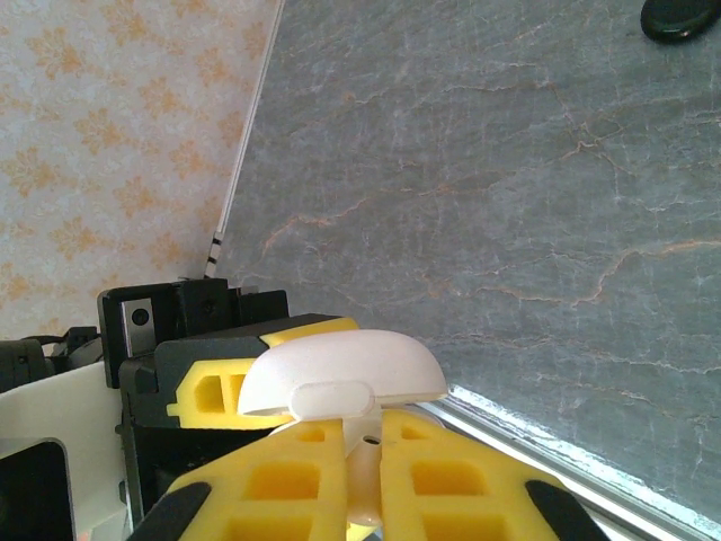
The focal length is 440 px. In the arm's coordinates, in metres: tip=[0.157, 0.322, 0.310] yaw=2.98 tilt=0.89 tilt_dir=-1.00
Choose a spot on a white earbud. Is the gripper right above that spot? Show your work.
White earbud: at (363, 464)
Where the gripper would land: (621, 365)
Offset right in the image ≈ 0.004 m
Offset up in the image ≈ -0.004 m
Image right, in the arm's axes = (cos(yaw), sin(yaw)) = (cos(2.98), sin(2.98)) = (-0.987, 0.161)
Image up, in the arm's axes = (-sin(yaw), cos(yaw)) = (-0.161, -0.987)
Move = offset right · image right + offset up · image up = 0.004 · (-0.987, 0.161) + (-0.004) · (-0.161, -0.987) = (-0.003, 0.005) m
New position = tip + move = (0.157, 0.322) + (-0.003, 0.005) = (0.154, 0.327) m
Distance to move = √((-0.003)² + 0.005²) = 0.006 m
Lined up (within 0.02 m)? 0.006 < 0.02, so yes
